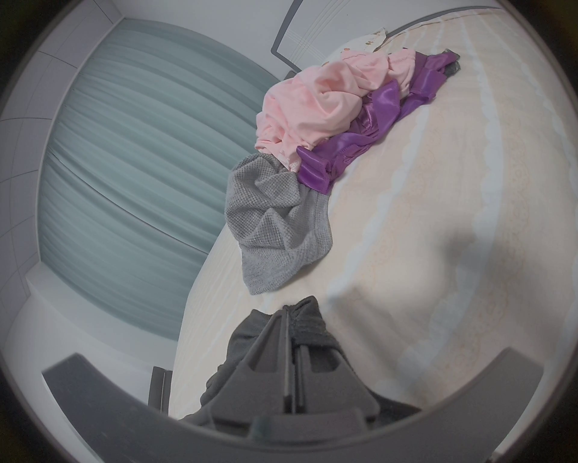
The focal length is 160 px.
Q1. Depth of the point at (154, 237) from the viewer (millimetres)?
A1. 1160 millimeters

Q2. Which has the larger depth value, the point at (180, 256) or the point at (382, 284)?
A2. the point at (180, 256)

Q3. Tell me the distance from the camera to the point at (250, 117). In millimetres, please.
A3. 1107 millimeters

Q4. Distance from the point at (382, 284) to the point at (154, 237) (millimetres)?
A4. 1681 millimeters

